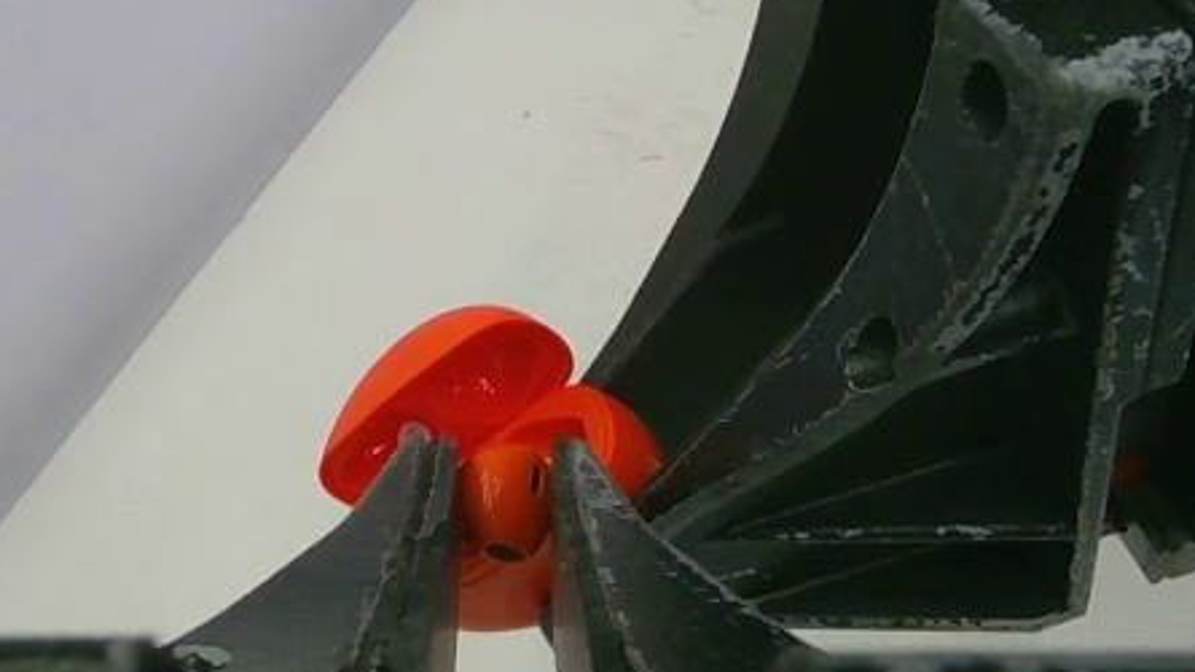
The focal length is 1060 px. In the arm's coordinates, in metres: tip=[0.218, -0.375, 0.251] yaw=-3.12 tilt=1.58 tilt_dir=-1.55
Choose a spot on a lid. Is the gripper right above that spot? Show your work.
Lid: pixel (471, 366)
Spot straight below the gripper: (506, 463)
Gap right in the picture: about -0.007 m
Gap up in the picture: about 0.019 m
Picture right, in the arm's axes = (cos(yaw), sin(yaw)) = (cos(-3.12), sin(-3.12)) = (-1.000, -0.022)
Picture up, in the arm's axes = (-sin(yaw), cos(yaw)) = (0.022, -1.000)
Move = gap right * picture right + gap up * picture up = -0.007 * (-1.000, -0.022) + 0.019 * (0.022, -1.000) = (0.007, -0.019) m
New position = tip + move = (0.218, -0.375) + (0.007, -0.019) = (0.225, -0.394) m
Length of the move = sqrt(0.007^2 + (-0.019)^2) = 0.02025 m
Lined up (within 0.02 m)? 0.02025 >= 0.02, so no
